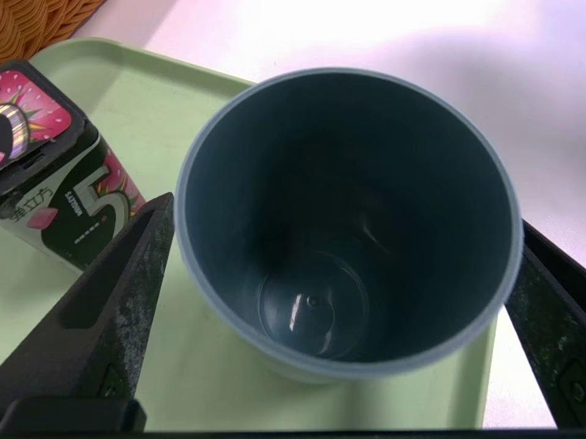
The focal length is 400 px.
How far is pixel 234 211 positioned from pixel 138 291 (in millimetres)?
35

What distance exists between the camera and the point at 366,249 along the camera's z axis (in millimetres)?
147

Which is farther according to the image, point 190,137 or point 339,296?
point 190,137

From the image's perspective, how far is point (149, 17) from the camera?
0.258 m

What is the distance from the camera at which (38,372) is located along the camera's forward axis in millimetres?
65

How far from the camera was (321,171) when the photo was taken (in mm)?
124

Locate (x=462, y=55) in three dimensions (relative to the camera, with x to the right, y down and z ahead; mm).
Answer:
(108, -105, 250)

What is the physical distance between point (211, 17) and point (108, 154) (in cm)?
16.9

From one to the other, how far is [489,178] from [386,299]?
67mm

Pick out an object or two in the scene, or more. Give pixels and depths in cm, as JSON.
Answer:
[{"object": "blue-grey cup", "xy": [348, 225], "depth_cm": 14.5}]

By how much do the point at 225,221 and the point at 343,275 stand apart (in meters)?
0.070

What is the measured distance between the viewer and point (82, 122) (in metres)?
0.119

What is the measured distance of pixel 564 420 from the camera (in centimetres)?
7.8

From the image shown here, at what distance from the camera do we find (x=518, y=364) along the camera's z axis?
0.170m

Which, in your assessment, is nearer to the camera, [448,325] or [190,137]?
[448,325]

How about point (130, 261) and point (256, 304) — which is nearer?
point (130, 261)

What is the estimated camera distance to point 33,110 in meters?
0.119

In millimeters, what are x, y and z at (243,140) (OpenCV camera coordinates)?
(-12, -20, 98)
